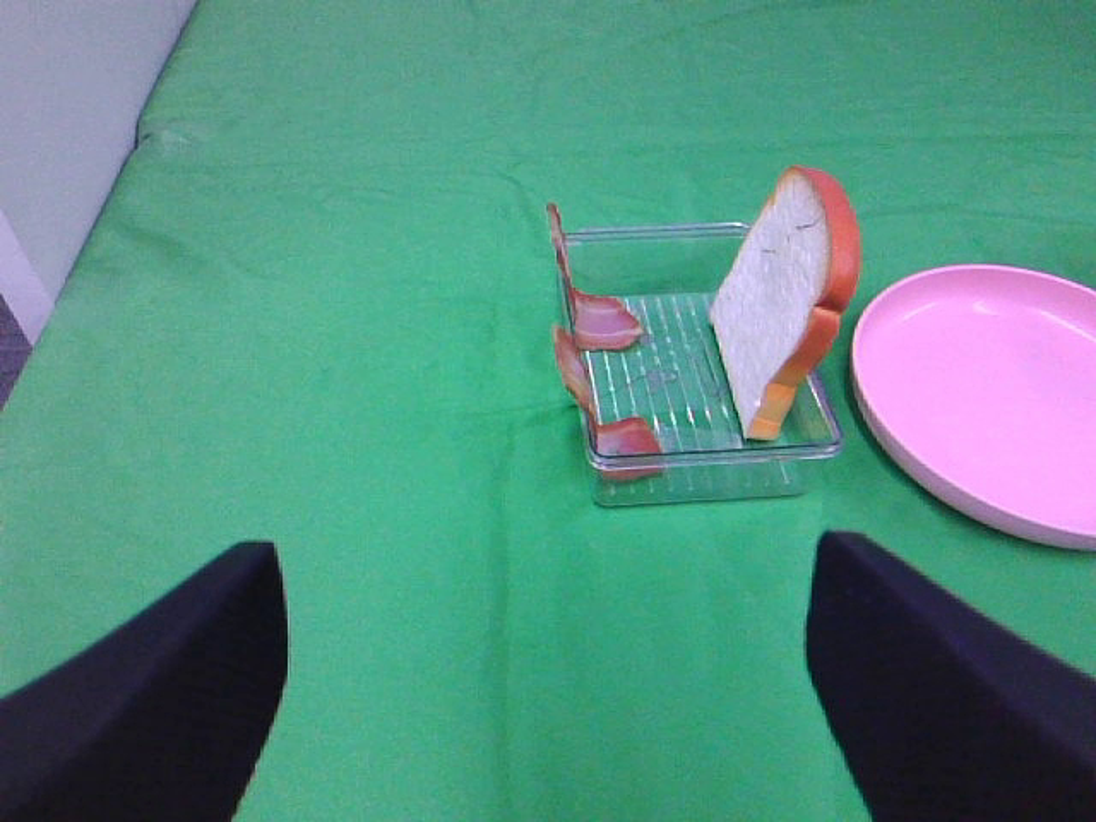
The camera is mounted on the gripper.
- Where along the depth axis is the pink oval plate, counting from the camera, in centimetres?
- 52.8 centimetres
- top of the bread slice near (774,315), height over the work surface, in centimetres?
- 13.6 centimetres
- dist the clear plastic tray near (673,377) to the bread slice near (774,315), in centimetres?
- 8.5 centimetres
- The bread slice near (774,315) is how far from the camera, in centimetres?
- 46.8 centimetres
